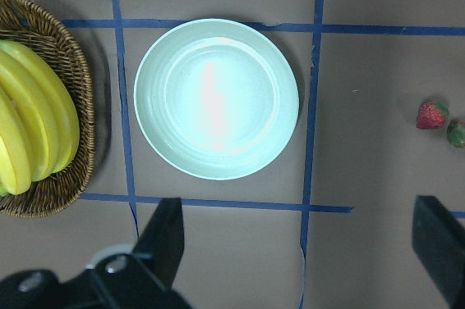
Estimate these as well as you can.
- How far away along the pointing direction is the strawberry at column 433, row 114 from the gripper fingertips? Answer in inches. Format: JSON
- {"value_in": 11.4}
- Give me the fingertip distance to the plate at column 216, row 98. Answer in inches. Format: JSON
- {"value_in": 12.9}
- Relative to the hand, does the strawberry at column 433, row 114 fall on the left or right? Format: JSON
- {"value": "right"}
